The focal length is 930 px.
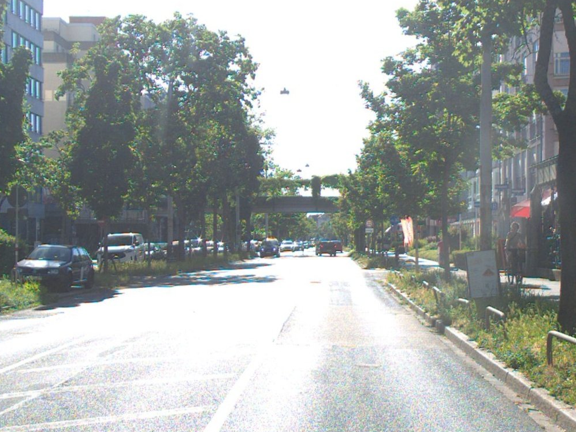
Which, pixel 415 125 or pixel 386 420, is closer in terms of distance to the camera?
pixel 386 420

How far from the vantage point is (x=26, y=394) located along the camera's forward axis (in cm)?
956

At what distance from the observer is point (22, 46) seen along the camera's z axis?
83.4ft

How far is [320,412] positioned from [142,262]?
41.9 m

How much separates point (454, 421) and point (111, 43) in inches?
1968

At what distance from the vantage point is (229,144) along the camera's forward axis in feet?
223

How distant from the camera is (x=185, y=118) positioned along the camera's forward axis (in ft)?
178

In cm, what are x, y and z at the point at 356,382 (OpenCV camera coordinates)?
(78, 180, 1057)

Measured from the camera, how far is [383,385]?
1037 cm

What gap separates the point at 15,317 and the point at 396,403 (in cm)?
1393

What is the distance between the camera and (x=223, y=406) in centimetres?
879

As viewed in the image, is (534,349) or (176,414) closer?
(176,414)

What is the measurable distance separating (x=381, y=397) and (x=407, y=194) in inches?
915

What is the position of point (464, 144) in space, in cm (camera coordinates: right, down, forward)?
(436, -171, 2292)

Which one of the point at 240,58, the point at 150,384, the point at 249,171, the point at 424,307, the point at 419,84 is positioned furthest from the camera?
the point at 249,171

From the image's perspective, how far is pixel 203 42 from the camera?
57685 mm

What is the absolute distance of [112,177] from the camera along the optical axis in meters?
36.4

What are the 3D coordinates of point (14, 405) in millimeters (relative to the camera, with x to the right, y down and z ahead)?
(-2480, 1646, 8657)

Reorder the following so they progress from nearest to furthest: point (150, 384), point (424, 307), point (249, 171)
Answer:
point (150, 384)
point (424, 307)
point (249, 171)

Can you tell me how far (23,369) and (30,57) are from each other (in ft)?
51.6

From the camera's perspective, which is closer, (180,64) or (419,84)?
(419,84)

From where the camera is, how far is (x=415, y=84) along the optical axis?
2469 cm

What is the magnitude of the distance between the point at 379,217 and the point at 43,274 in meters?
36.0
